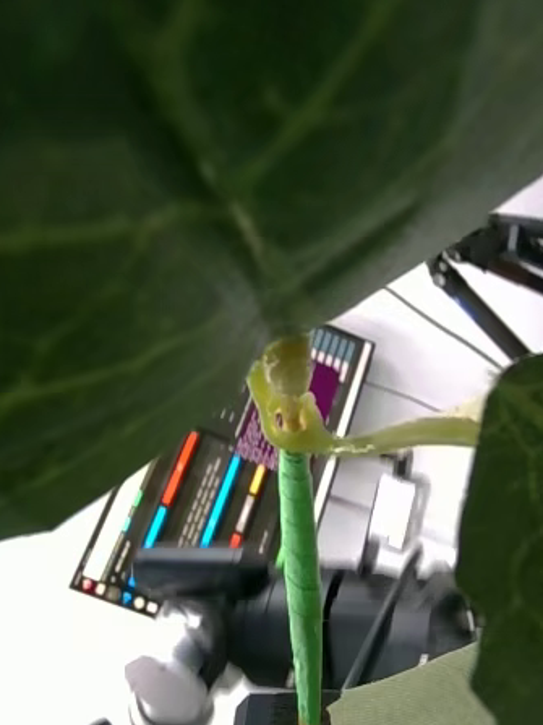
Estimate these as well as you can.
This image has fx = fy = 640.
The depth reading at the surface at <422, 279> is 2.24m.
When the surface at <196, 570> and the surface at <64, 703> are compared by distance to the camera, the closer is the surface at <196, 570>.
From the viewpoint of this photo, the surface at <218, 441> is 2.08m away.
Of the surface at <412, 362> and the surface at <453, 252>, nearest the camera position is the surface at <453, 252>.
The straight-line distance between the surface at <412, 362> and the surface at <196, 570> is 2.00m.
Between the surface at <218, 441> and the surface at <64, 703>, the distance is 1.05m.
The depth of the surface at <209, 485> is 2.05m.
